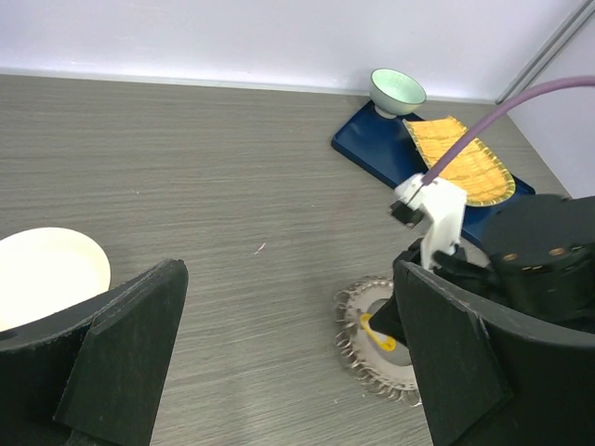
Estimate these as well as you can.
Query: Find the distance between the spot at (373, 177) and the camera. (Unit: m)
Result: Close to 0.608 m.
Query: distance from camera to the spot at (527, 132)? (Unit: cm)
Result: Estimated at 85.9 cm.
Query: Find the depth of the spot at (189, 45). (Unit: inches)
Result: 23.5 in, roughly.
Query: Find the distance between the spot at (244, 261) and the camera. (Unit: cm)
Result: Its depth is about 45.7 cm.
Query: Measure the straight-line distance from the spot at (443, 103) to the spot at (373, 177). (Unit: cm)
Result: I'd say 33.8 cm.
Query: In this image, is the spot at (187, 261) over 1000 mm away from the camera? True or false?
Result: False.
